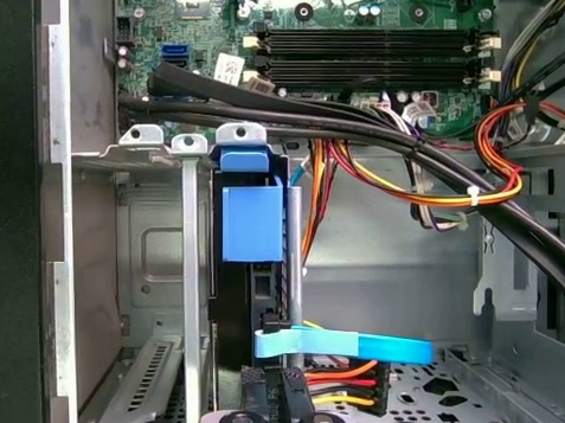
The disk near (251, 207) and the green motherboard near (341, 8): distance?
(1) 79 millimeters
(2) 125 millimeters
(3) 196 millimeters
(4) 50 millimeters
3

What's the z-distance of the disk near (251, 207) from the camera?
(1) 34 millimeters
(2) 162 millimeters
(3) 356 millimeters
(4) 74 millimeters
2

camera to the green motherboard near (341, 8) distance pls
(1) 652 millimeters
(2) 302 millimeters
2

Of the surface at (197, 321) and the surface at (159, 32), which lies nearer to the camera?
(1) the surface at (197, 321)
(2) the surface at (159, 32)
1

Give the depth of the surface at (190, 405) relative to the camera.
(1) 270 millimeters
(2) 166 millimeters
2

